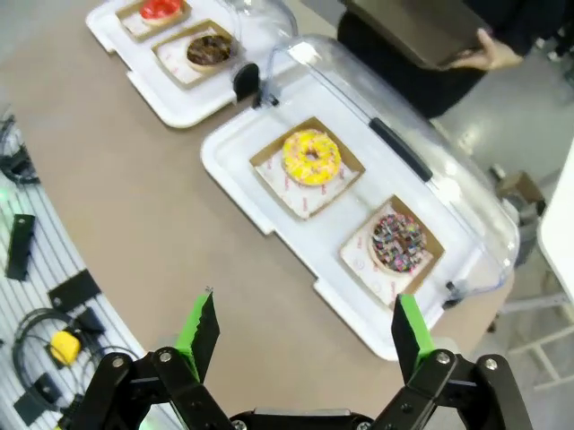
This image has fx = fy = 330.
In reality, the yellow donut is 93 mm wide.
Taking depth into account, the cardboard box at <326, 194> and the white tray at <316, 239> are 78 mm apart.
